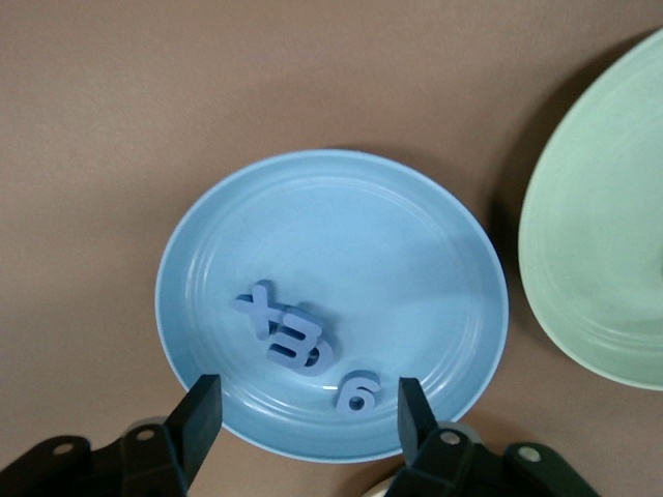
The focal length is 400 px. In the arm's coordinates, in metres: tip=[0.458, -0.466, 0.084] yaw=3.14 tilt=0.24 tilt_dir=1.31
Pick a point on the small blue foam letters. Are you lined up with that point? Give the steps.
Small blue foam letters: pixel (294, 340)
Going straight down, the gripper lands at: (326, 309)
Gap right in the image ≈ -0.018 m
Gap up in the image ≈ -0.013 m
Image right, in the arm's axes = (cos(yaw), sin(yaw)) = (cos(3.14), sin(3.14)) = (-1.000, 0.002)
Image up, in the arm's axes = (-sin(yaw), cos(yaw)) = (-0.002, -1.000)
Move = gap right · image right + gap up · image up = -0.018 · (-1.000, 0.002) + (-0.013) · (-0.002, -1.000) = (0.018, 0.013) m
Goal = tip + move = (0.458, -0.466) + (0.018, 0.013) = (0.476, -0.453) m
Length of the move = √(0.018² + 0.013²) = 0.022 m
Lined up (within 0.02 m)? 0.022 ≥ 0.02, so no
